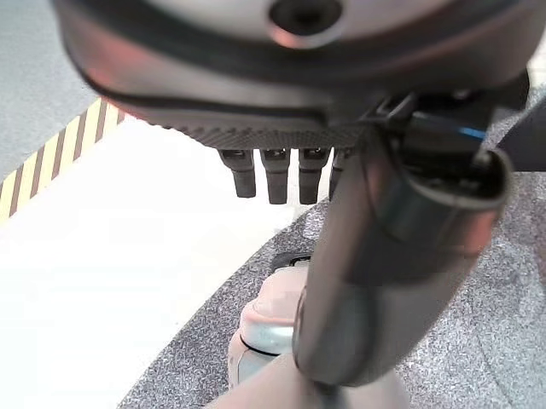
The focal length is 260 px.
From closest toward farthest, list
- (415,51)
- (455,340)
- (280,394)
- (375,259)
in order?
(415,51), (375,259), (280,394), (455,340)

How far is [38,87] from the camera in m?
0.576

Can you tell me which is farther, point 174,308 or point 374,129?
point 174,308

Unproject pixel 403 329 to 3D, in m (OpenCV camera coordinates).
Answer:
(0.038, 0.037, 0.084)

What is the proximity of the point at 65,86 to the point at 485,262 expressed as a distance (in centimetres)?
95.6

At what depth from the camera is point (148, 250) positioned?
0.529 meters

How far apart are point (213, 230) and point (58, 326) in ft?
1.190

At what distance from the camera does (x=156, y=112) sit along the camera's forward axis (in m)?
0.062

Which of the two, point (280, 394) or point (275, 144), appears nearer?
point (275, 144)

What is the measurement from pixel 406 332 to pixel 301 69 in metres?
0.083

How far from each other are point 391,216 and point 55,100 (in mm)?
788

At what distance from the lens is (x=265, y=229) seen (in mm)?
523

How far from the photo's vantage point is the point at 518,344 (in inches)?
18.83

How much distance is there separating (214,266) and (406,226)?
50.0 cm

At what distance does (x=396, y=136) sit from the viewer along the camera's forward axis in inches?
2.31

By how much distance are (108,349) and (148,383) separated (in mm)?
102

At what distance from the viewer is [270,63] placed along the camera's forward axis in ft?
0.163

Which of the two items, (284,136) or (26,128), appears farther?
(26,128)

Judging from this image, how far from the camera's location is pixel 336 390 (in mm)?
109

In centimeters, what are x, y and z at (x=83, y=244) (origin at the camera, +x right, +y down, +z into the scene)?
(-42.1, 6.2, 53.7)

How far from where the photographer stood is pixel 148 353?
50.2 cm

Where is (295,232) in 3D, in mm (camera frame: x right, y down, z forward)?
(20, 35, 521)

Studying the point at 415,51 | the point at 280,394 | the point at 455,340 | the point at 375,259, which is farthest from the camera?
the point at 455,340
